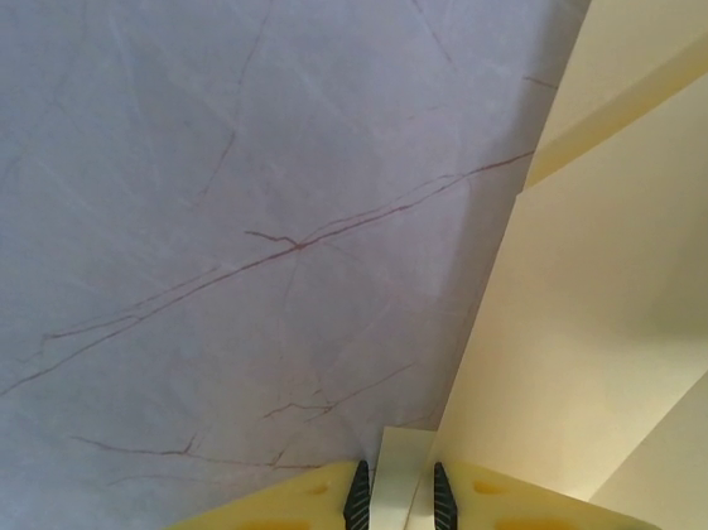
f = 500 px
<question>distance from camera to the paper @ (631, 311), in centimetres? Number only.</question>
<answer>8.7</answer>
<question>Follow the gripper's pointing line: does it get within 4 centimeters of the paper @ (631, 311)?</question>
<answer>no</answer>
